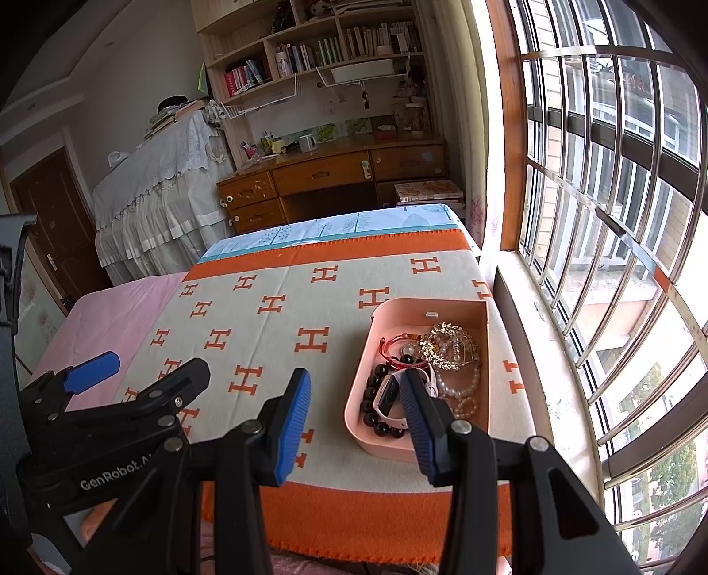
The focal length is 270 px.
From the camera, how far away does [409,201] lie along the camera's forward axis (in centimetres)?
91.7

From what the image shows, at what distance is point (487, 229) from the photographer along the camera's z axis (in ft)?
2.522

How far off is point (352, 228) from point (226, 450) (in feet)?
1.866

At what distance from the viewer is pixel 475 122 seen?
56.9cm

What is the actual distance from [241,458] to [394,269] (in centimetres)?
40.7

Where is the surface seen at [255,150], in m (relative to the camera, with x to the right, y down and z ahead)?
(-0.635, -0.990, 1.452)

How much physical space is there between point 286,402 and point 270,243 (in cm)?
59.7

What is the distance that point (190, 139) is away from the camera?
112.6cm

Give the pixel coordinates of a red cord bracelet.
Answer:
[400,347]

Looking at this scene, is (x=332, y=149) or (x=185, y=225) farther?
(x=185, y=225)

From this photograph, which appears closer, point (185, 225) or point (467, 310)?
point (467, 310)

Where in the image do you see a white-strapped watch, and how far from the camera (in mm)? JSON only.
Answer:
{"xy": [387, 396], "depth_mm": 257}

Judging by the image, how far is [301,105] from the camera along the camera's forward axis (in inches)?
53.13

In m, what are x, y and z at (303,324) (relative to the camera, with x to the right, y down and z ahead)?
(-0.076, 0.030, 0.392)

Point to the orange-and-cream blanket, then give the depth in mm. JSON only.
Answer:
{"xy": [275, 319], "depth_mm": 415}

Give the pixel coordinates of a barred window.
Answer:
(620, 199)

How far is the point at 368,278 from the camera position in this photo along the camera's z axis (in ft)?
1.445

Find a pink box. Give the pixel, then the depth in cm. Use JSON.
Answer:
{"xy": [356, 396], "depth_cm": 25.5}

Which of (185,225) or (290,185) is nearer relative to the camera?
(290,185)

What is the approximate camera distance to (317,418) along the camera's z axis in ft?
0.911

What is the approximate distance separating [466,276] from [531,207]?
72.0 centimetres

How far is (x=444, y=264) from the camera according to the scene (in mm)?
429
